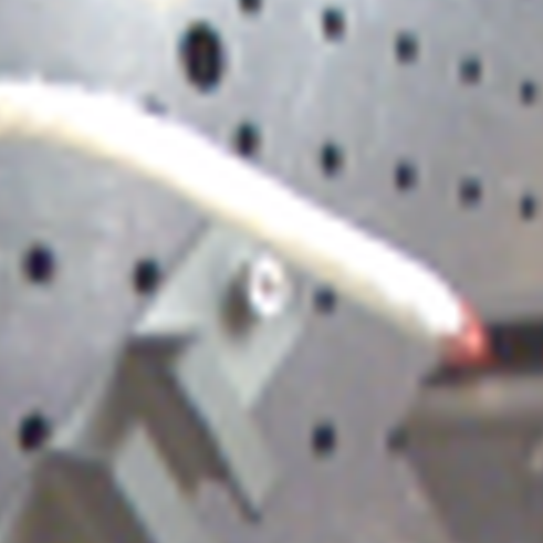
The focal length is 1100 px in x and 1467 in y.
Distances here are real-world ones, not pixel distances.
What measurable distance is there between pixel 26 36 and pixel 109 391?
55mm

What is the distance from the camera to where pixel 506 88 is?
299mm

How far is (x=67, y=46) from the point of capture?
0.215 metres

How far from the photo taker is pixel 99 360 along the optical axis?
8.56 inches

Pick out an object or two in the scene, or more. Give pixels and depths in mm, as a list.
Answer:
- fixture (130, 485): 188 mm

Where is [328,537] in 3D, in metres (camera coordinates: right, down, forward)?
(0.014, 0.047, 0.254)

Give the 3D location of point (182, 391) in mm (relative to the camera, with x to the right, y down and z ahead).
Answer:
(-16, 17, 200)

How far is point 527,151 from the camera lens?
304mm

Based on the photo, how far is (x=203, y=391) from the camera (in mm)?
200

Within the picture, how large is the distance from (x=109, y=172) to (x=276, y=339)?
0.047m

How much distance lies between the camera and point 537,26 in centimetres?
31.0

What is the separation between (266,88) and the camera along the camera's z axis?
0.246m

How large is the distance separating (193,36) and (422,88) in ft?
0.214

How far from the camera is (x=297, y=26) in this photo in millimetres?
253

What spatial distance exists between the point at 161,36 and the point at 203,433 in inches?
2.60
